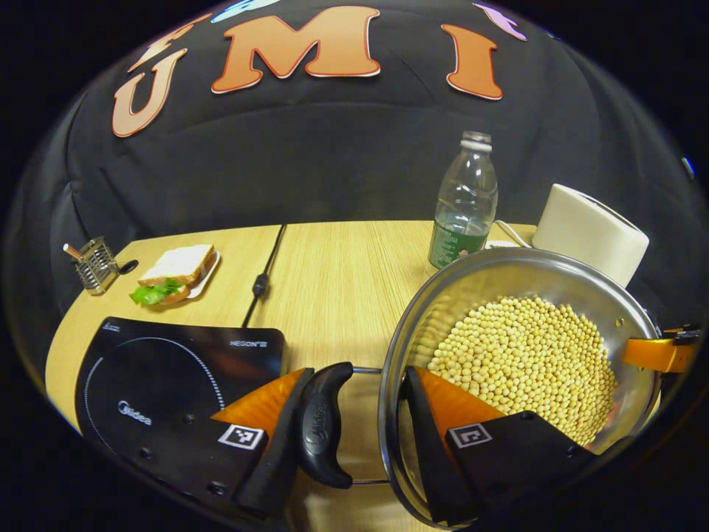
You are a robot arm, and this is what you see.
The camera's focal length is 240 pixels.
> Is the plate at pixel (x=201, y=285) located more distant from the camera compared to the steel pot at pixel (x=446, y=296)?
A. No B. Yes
B
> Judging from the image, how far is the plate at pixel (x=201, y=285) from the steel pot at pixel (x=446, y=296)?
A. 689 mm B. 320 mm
B
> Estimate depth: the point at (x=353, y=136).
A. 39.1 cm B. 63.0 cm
A
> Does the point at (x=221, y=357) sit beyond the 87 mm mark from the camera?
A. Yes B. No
A
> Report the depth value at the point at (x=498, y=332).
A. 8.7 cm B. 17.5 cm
B
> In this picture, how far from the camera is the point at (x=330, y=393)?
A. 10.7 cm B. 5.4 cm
A
